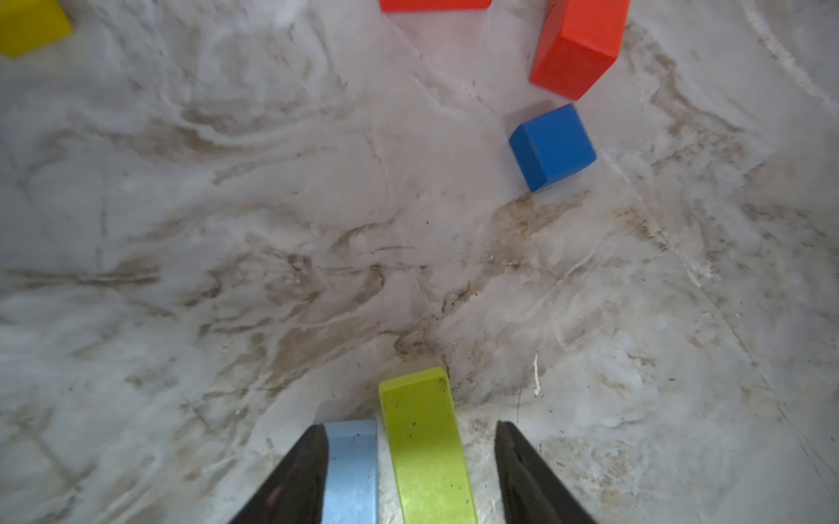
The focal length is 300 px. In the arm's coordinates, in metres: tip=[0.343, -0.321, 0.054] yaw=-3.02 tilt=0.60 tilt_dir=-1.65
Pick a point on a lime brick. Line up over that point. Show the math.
Lime brick: at (424, 444)
Where the gripper would land: (403, 416)
Error right in the picture ≈ 0.009 m
Error up in the picture ≈ -0.010 m
Picture right, in the arm's axes = (cos(yaw), sin(yaw)) = (cos(-3.02), sin(-3.02)) = (-0.993, -0.121)
Picture up, in the arm's axes = (-sin(yaw), cos(yaw)) = (0.121, -0.993)
Move = error right * picture right + error up * picture up = 0.009 * (-0.993, -0.121) + (-0.010) * (0.121, -0.993) = (-0.010, 0.009) m
New position = tip + move = (0.343, -0.321) + (-0.010, 0.009) = (0.333, -0.312) m
Length of the move = sqrt((-0.010)^2 + 0.009^2) = 0.013 m
Lined up before moving (within 0.02 m)? 0.013 < 0.02, so yes
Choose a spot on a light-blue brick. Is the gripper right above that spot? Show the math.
Light-blue brick: at (352, 467)
Where the gripper would land: (403, 416)
Error right in the picture ≈ -0.019 m
Error up in the picture ≈ -0.018 m
Picture right, in the arm's axes = (cos(yaw), sin(yaw)) = (cos(-3.02), sin(-3.02)) = (-0.993, -0.121)
Picture up, in the arm's axes = (-sin(yaw), cos(yaw)) = (0.121, -0.993)
Move = error right * picture right + error up * picture up = -0.019 * (-0.993, -0.121) + (-0.018) * (0.121, -0.993) = (0.017, 0.020) m
New position = tip + move = (0.343, -0.321) + (0.017, 0.020) = (0.360, -0.301) m
Length of the move = sqrt(0.017^2 + 0.020^2) = 0.026 m
Lined up (within 0.02 m)? 0.026 >= 0.02, so no
